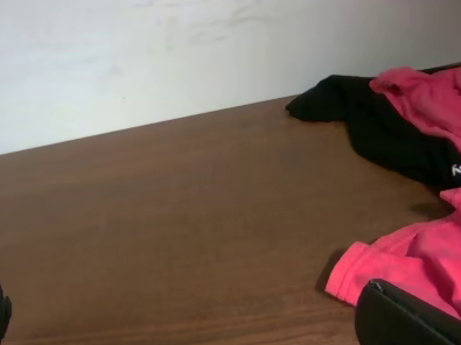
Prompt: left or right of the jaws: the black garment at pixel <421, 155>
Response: Right, no doubt.

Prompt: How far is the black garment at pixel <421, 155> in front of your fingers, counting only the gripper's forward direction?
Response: Around 27.2 cm to go.

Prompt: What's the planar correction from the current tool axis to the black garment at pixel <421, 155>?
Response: Shift 23.8 cm to the right and 8.2 cm down.

